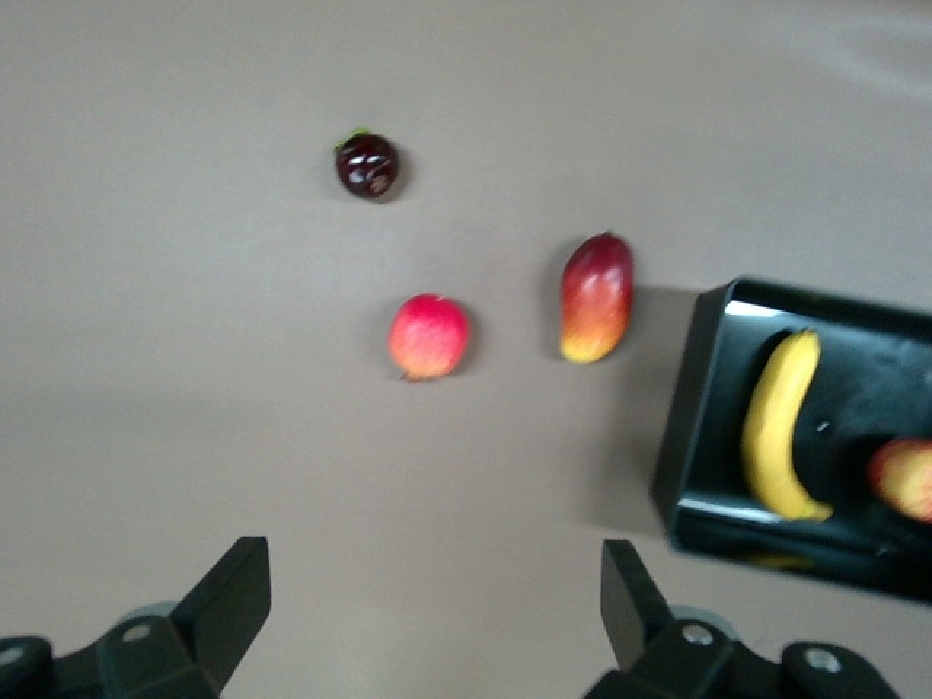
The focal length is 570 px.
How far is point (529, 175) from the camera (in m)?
0.558
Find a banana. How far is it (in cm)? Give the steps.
Location: (778, 396)
Edges: (777, 347), (789, 519)
Apparent size = sqrt((789 - 777)^2 + (519 - 347)^2) = 172 px
Real size: about 16.6 cm
Depth = focal length * real size / apparent size = 570 * 16.6 / 172 = 55.0 cm
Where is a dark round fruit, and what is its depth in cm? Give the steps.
Location: (367, 159)
Edges: (366, 131), (366, 197)
Apparent size = 197 - 131 = 66 px
Real size: about 6.0 cm
Depth = focal length * real size / apparent size = 570 * 6.0 / 66 = 51.8 cm
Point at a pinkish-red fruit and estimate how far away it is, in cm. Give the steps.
Location: (428, 335)
Edges: (414, 380), (442, 296)
Apparent size = sqrt((442 - 414)^2 + (380 - 296)^2) = 89 px
Real size: about 8.4 cm
Depth = focal length * real size / apparent size = 570 * 8.4 / 89 = 53.8 cm
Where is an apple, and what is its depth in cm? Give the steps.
Location: (900, 465)
Edges: (899, 439), (899, 513)
Apparent size = 513 - 439 = 74 px
Real size: about 6.8 cm
Depth = focal length * real size / apparent size = 570 * 6.8 / 74 = 52.4 cm
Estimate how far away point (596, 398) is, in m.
0.576
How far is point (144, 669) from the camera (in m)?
0.093
